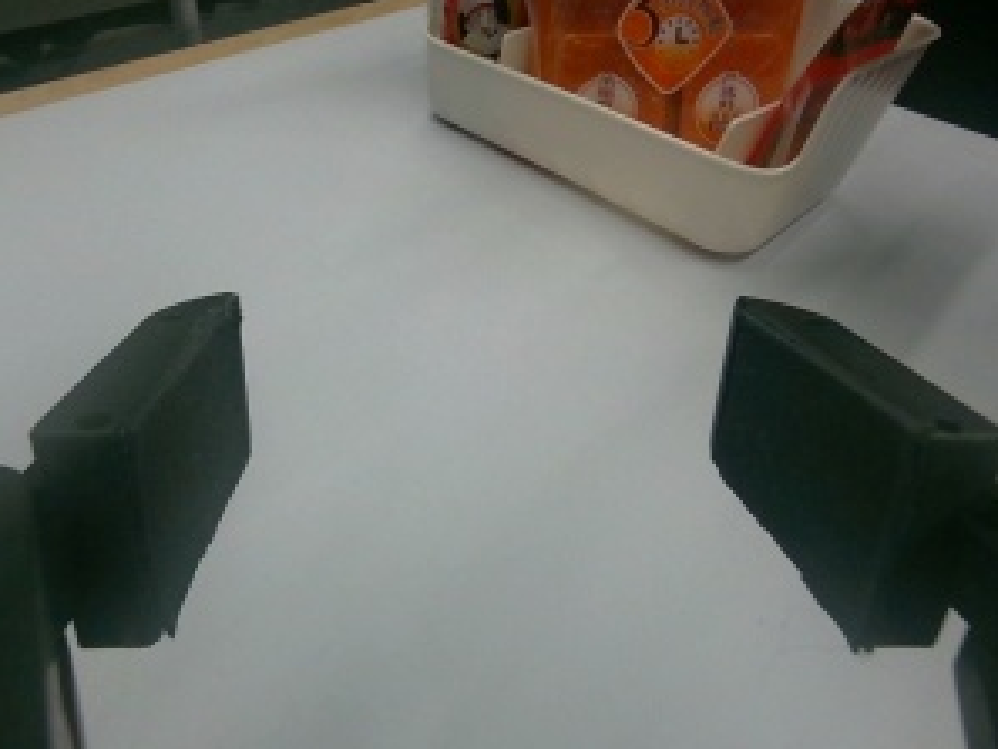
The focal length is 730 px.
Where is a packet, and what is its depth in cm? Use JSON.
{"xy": [660, 41], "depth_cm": 36.7}
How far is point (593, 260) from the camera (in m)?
0.35
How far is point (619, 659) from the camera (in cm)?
20.8
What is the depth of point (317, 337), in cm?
29.6
